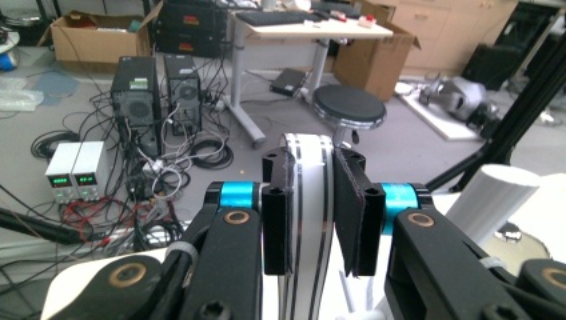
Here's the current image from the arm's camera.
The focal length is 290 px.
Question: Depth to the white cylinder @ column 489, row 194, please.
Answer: The white cylinder @ column 489, row 194 lies at roughly 12 cm from the camera.

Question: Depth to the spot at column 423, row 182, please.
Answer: The spot at column 423, row 182 lies at roughly 158 cm from the camera.

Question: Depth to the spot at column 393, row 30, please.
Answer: The spot at column 393, row 30 lies at roughly 217 cm from the camera.

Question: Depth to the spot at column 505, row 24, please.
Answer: The spot at column 505, row 24 lies at roughly 276 cm from the camera.

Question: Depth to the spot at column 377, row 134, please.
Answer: The spot at column 377, row 134 lies at roughly 191 cm from the camera.

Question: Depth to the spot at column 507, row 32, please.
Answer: The spot at column 507, row 32 lies at roughly 282 cm from the camera.

